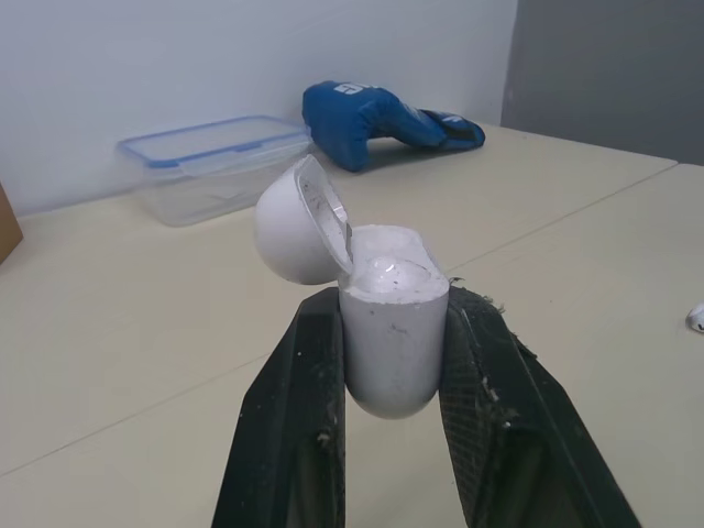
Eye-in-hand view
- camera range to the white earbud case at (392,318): 0.074 m
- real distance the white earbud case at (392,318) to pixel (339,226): 0.025 m
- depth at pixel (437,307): 0.076 m
